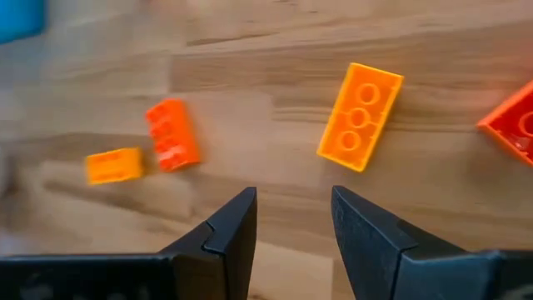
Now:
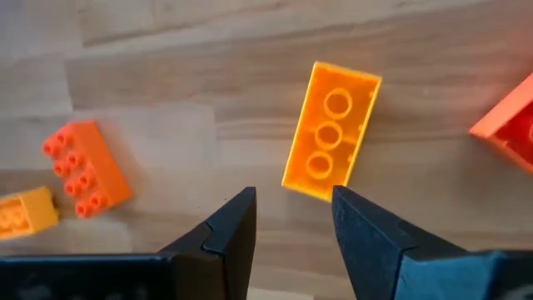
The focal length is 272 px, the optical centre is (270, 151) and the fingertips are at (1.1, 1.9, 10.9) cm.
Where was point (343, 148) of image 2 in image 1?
[368, 128]
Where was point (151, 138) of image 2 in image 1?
[222, 117]
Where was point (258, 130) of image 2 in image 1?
[305, 115]
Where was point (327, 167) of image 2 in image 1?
[355, 142]
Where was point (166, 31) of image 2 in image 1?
[246, 38]
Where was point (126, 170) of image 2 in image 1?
[199, 140]
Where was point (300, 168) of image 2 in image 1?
[334, 141]
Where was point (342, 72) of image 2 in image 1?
[372, 70]
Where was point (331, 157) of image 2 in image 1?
[359, 134]
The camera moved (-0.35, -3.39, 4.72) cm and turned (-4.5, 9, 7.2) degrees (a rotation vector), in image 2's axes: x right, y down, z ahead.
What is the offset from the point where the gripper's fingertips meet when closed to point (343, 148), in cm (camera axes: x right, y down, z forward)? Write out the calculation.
Same point in image 1: (368, 128)
Lens distortion: small
With the camera's turn undone = (368, 128) rotated by (4.5, -9, -7.2) degrees = (318, 99)
Shift in y = 99 - 148 = -49 px
Pixels from centre = 99 - 151 = -52 px
Depth = (focal length · move down - pixels from centre · move ahead) / shift = (272 · (-3.39) - (-52) · 4.72) / (-49) = (-922.08 - (-245.44)) / (-49) = -676.64 / (-49) = 13.8 cm
Right of the camera = (x - centre x) · depth / focal length = (343 - 270) · 13.8 / 272 = 3.7 cm
Down from the camera = (y - centre y) · depth / focal length = (148 - 151) · 13.8 / 272 = -0.2 cm
Offset = (right, down, depth) - fingertips = (3.7, -0.2, 13.8) - (1.1, 1.9, 10.9) = (2.6, -2.1, 2.9) cm
Between the fingers? no
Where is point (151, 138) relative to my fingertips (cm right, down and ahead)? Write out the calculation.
Same point in image 1: (222, 117)
Lens distortion: small
With the camera's turn undone = (222, 117) rotated by (4.5, -9, -7.2) degrees = (170, 103)
Shift in y = 103 - 138 = -35 px
Pixels from centre = 103 - 151 = -48 px
Depth = (focal length · move down - pixels from centre · move ahead) / shift = (272 · (-3.39) - (-48) · 4.72) / (-35) = (-922.08 - (-226.56)) / (-35) = -695.52 / (-35) = 19.9 cm
Right of the camera = (x - centre x) · depth / focal length = (151 - 270) · 19.9 / 272 = -8.7 cm
Down from the camera = (y - centre y) · depth / focal length = (138 - 151) · 19.9 / 272 = -1.0 cm
Offset = (right, down, depth) - fingertips = (-8.7, -1.0, 19.9) - (1.1, 1.9, 10.9) = (-9.8, -2.9, 9.0) cm
Between the fingers? no
